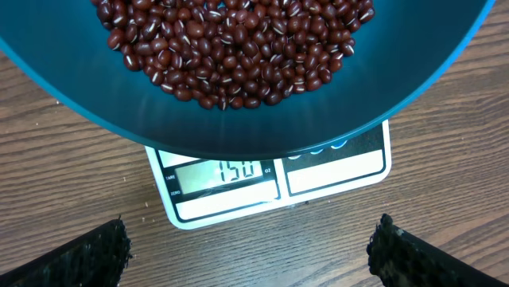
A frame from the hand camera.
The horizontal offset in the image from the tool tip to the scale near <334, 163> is 5 cm to the right.
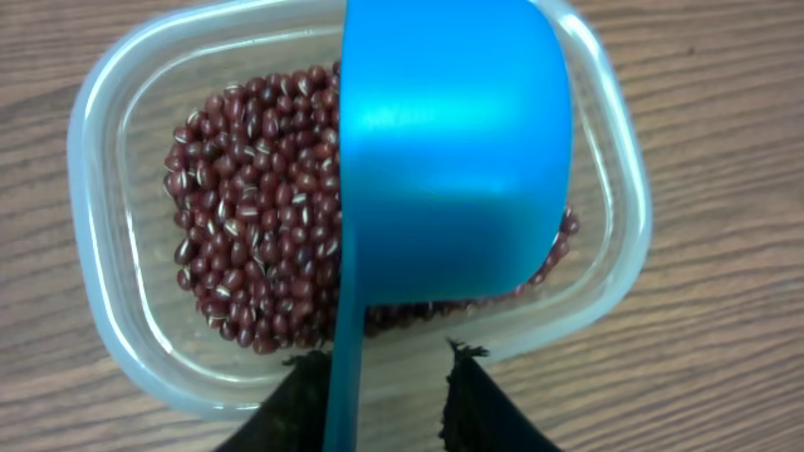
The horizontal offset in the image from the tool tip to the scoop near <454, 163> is 1 cm to the right.
